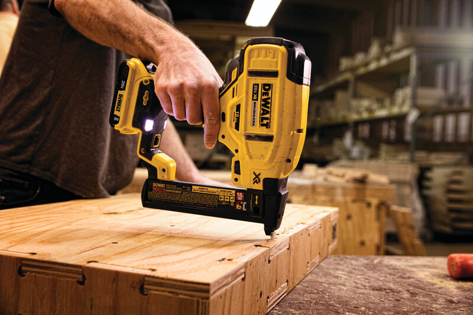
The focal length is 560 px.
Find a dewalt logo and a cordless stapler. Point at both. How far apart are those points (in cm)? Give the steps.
Dewalt logo: pixel (265, 106), depth ≈ 75.2 cm
Cordless stapler: pixel (243, 131), depth ≈ 77.3 cm
Difference across the image ≈ 4.4 cm
Depth difference = 77.3 - 75.2 = 2.1 cm
Straight-line distance = √(difference across the image² + depth difference²) = √(4.4² + 2.1²) = 4.9 cm
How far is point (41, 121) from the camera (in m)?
1.03
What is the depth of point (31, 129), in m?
1.02
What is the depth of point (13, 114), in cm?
101.7
